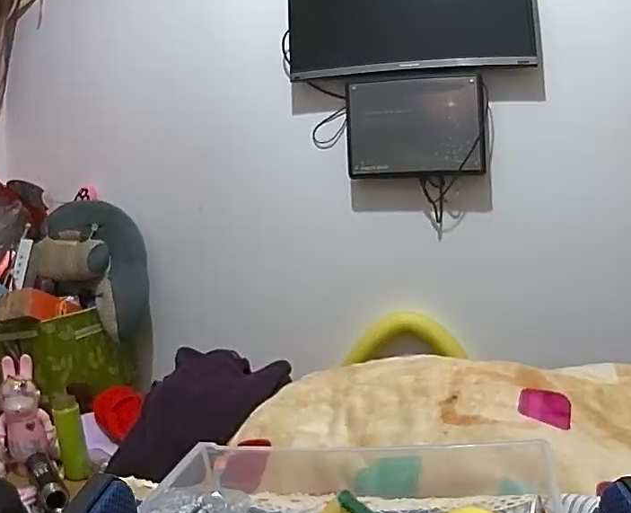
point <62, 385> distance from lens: 5.1 feet
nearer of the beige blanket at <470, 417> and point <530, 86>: the beige blanket at <470, 417>
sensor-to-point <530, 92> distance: 4.8 feet
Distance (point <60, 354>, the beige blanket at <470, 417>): 4.2 feet
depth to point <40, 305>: 5.1 feet
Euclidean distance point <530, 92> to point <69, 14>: 5.8 feet
